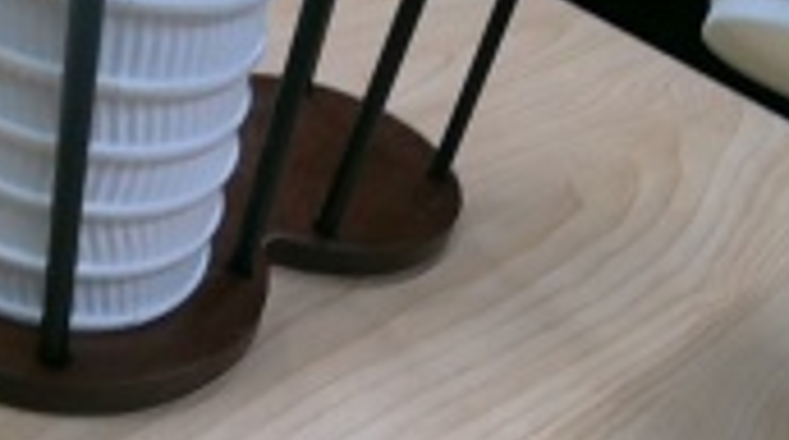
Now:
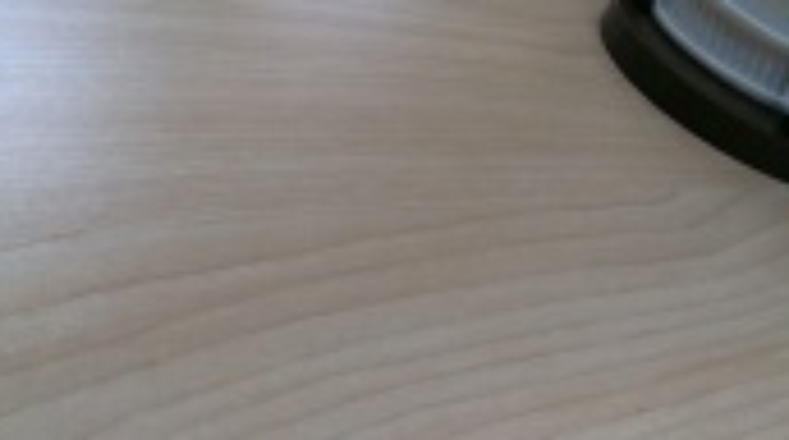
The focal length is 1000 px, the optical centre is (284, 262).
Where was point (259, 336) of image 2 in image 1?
out of view
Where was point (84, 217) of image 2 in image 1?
out of view
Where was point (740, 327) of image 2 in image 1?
out of view
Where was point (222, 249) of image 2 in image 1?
out of view
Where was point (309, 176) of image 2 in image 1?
out of view
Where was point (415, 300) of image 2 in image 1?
out of view
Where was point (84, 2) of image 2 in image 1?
out of view
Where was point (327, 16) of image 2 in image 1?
out of view
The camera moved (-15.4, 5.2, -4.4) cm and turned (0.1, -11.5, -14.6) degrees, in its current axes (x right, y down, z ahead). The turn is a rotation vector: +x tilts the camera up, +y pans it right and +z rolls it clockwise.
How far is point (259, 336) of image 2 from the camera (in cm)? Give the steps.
Same point in image 1: out of view, so can't triangulate
Depth ≈ 17.1 cm
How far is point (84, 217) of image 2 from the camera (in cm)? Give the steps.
Same point in image 1: out of view, so can't triangulate
Depth ≈ 17.9 cm
